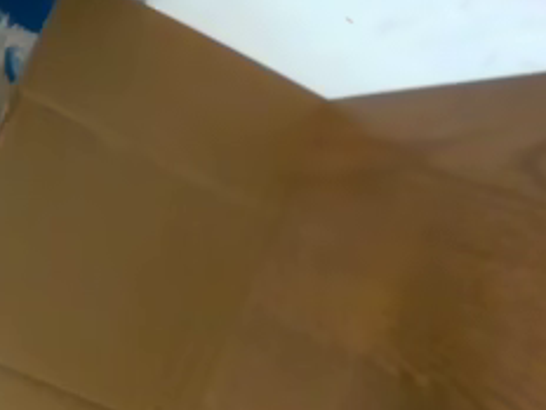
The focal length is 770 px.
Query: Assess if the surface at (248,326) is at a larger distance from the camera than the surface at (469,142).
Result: Yes
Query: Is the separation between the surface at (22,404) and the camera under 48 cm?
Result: No
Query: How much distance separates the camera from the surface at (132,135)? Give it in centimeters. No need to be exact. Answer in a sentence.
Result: It's roughly 119 cm from the lens.
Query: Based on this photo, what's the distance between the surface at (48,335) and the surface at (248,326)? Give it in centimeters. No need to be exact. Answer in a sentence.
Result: I'd say 31 cm.
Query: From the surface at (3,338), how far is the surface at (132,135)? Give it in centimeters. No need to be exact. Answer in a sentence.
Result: That's roughly 37 cm.
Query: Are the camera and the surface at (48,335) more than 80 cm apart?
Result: Yes
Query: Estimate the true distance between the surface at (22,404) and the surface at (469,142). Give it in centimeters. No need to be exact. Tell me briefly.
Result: Close to 76 cm.
